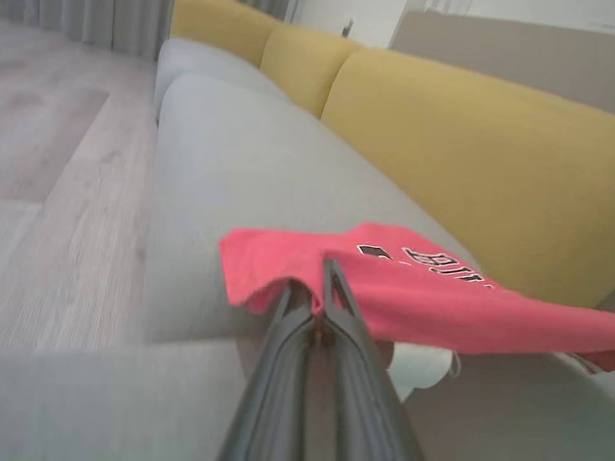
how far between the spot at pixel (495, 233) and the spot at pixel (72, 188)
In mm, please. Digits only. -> 1206
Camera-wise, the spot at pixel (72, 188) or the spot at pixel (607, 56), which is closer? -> spot at pixel (607, 56)
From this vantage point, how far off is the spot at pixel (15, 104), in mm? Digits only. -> 1470
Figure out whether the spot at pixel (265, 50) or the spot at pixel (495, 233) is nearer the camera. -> spot at pixel (495, 233)
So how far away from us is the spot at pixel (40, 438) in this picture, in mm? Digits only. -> 145
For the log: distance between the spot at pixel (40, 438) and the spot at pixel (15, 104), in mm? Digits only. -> 1947
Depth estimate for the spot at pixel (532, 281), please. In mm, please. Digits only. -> 572
